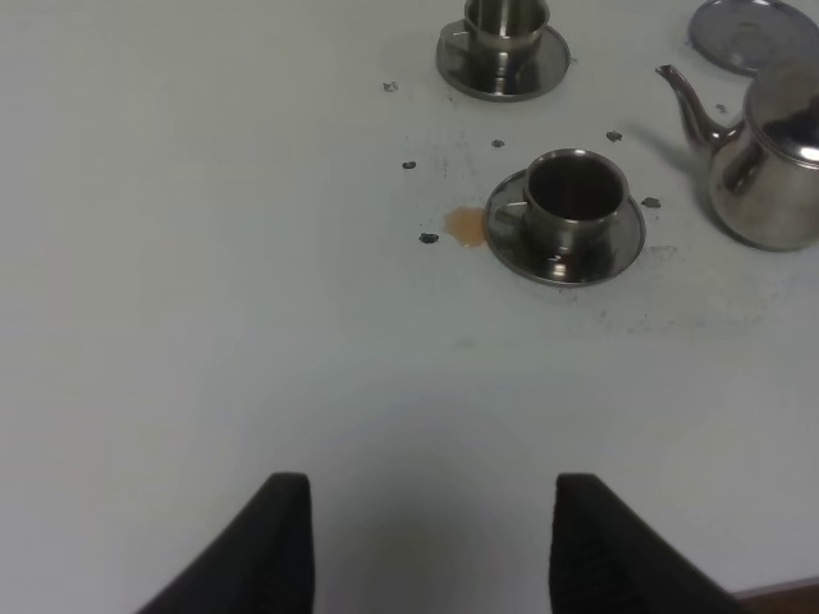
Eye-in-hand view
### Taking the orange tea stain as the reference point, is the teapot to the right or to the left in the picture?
right

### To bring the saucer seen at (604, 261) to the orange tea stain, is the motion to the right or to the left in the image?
left

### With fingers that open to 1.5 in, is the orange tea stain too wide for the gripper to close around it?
no

